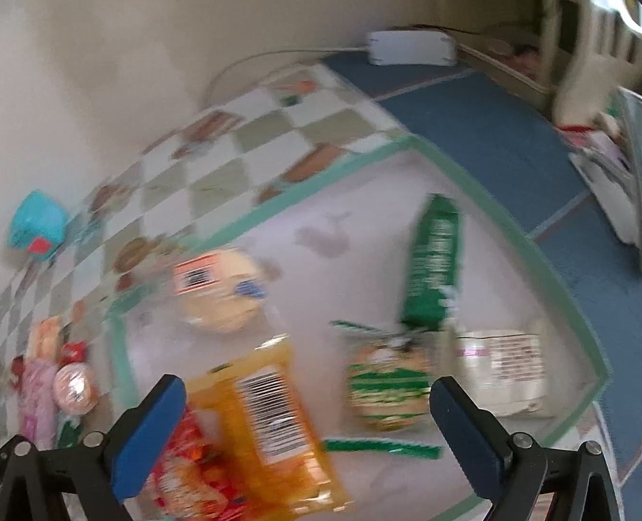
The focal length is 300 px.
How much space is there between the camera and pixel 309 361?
17.5cm

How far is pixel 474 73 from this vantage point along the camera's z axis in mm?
301

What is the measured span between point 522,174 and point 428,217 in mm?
146

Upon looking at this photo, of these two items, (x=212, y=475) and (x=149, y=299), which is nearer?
(x=212, y=475)

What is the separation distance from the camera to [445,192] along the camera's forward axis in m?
0.212

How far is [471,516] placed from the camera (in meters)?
0.107

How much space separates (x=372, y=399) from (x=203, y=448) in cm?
9.9

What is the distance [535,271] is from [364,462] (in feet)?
0.525

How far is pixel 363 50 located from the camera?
0.336 meters

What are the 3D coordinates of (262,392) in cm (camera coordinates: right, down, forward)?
(-2.9, 6.5, 13.4)

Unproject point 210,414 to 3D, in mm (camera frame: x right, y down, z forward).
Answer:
(-60, 84, 137)

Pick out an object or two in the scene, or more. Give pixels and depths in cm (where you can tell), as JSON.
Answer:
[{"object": "orange snack bag", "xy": [271, 437], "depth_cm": 11.8}, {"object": "green-rimmed white tray", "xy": [535, 251], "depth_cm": 15.1}, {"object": "red snack bag", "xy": [186, 489], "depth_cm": 11.1}, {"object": "white power adapter", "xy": [412, 47]}, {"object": "white pack", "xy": [504, 364], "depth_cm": 13.2}, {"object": "round green pack", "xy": [386, 384], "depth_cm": 13.9}]

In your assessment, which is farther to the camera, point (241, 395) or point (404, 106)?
point (404, 106)

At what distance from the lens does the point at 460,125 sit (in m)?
0.253

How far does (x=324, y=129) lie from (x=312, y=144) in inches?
1.03

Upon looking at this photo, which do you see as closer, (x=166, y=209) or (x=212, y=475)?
(x=212, y=475)

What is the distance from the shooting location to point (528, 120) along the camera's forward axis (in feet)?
0.803

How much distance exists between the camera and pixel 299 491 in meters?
0.106
